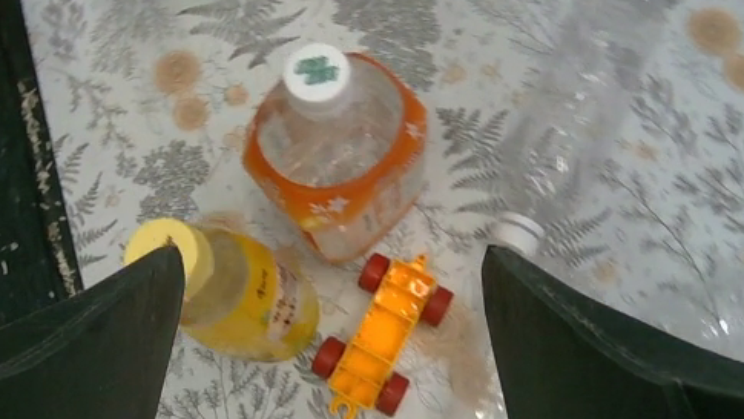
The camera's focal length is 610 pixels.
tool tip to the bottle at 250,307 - 0.136 m
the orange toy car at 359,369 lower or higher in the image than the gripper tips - lower
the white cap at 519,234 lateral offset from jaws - 0.117 m to the right
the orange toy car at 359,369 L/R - right
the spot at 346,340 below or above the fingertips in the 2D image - below
